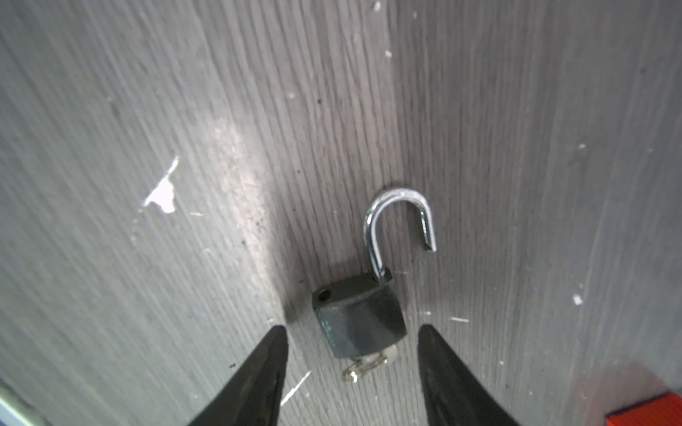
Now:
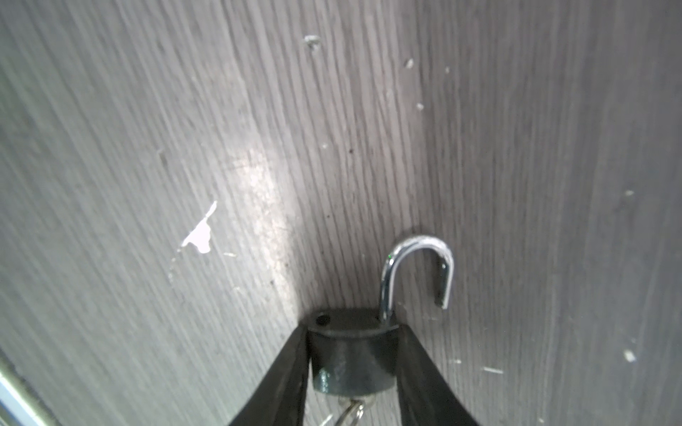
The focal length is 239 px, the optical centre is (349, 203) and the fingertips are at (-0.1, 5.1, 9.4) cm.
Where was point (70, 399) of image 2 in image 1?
[32, 375]
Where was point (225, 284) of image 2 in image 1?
[193, 246]
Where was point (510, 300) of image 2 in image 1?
[475, 252]
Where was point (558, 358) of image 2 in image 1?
[517, 304]
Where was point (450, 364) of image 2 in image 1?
[421, 315]
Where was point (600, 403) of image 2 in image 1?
[551, 344]
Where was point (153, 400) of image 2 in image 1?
[126, 369]
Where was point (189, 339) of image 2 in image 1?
[159, 305]
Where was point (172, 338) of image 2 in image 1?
[140, 305]
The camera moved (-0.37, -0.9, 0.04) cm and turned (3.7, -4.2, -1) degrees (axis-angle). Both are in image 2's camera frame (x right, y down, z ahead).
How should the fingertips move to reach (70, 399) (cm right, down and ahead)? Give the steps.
Match in image 1: (32, 375)
Lens distortion: small
Without the rotation = (32, 375) rotated by (-3.7, 4.2, 1) degrees = (60, 377)
Shift in y = 377 - 399 = -22 px
Pixels from centre = 377 - 203 = 174 px
Depth = (focal length * move down - pixels from centre * move ahead) / shift = (239 * (-0.9) - 174 * 0.04) / (-22) = (-215.1 - 6.96) / (-22) = -222.06 / (-22) = 10.1 cm
Right of the camera ~ -11.8 cm
Down from the camera ~ 7.7 cm
From the fingertips = (right, down, depth) - fingertips = (-11.8, 7.7, 10.1) - (-0.1, 5.1, 9.4) = (-11.7, 2.6, 0.7) cm
Between the fingers? no
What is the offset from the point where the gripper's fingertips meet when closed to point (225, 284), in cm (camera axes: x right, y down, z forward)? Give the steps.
Match in image 1: (193, 246)
Lens distortion: small, but non-square pixels can throw off triangulation
Estimated depth ~ 8.9 cm
Right of the camera ~ -4.7 cm
Down from the camera ~ 2.8 cm
From the fingertips = (right, down, depth) - fingertips = (-4.7, 2.8, 8.9) - (-0.1, 5.1, 9.4) = (-4.6, -2.3, -0.5) cm
Between the fingers? no
